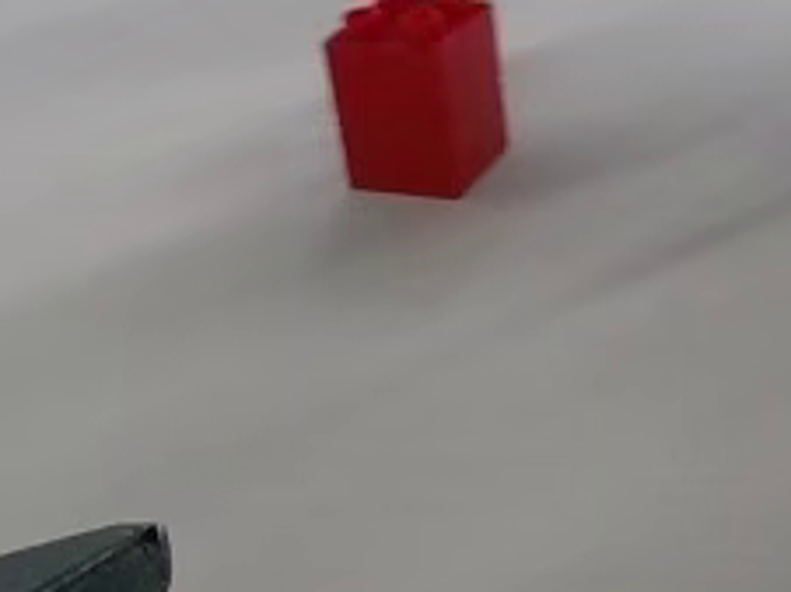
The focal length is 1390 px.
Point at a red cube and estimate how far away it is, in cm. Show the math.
Pixel: (414, 68)
Edge pixels: (334, 99), (498, 85)
Size in pixels = √((498 − 334)² + (99 − 85)²) = 165 px
Physical size ≈ 4.0 cm
Distance = focal length × physical size ÷ size in pixels = 1390 × 4.0 ÷ 165 = 33.7 cm
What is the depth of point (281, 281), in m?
0.312
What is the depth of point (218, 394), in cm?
27.9
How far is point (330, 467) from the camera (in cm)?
25.3
